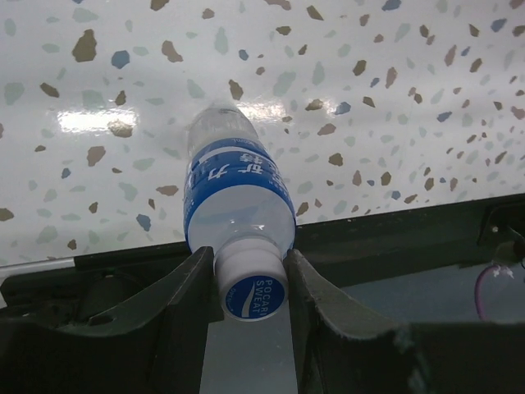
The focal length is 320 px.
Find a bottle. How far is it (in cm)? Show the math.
Location: (239, 211)
Edges: (184, 213), (294, 213)
Size in the image = 294 − 184 = 110 px
True size ≈ 5.6 cm
Distance = focal length × true size ÷ size in the image = 320 × 5.6 ÷ 110 = 16.3 cm
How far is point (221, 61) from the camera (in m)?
0.28
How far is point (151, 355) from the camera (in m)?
0.06
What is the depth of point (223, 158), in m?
0.18
